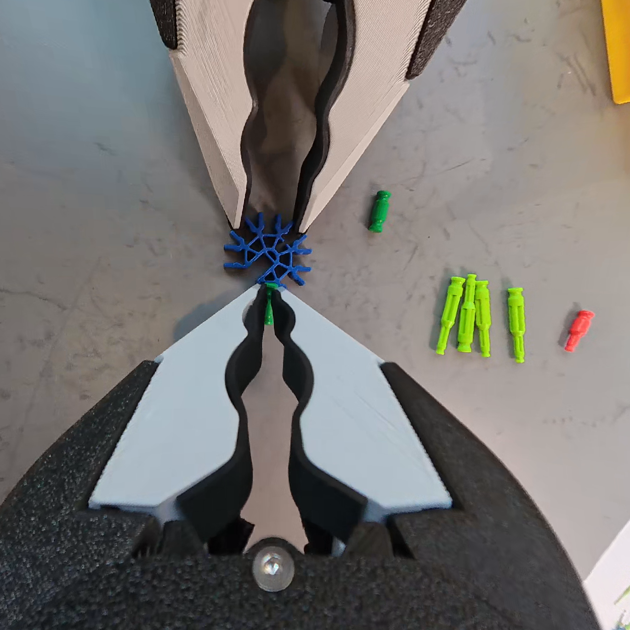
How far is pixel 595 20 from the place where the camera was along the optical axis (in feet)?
0.66

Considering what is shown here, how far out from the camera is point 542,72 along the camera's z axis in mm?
195

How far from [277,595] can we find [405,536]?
0.02 metres

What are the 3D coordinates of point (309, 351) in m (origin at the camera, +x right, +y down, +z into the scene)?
(-0.002, 0.011, 0.101)

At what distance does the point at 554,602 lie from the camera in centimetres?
5.5

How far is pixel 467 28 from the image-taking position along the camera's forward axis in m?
0.18

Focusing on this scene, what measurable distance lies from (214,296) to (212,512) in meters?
0.10

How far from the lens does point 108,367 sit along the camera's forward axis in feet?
0.48

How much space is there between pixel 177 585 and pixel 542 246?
8.40 inches

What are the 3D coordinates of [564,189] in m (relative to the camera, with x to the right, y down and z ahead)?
(0.120, -0.060, 0.203)

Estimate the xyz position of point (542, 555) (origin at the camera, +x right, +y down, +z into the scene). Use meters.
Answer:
(0.034, 0.038, 0.060)

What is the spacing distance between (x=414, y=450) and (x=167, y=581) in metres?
0.05

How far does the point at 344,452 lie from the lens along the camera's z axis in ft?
0.24

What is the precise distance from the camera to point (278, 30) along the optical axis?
15.9 cm

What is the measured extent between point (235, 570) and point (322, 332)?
0.225ft

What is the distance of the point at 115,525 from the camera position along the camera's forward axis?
0.06 metres

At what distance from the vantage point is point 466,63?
0.18 meters
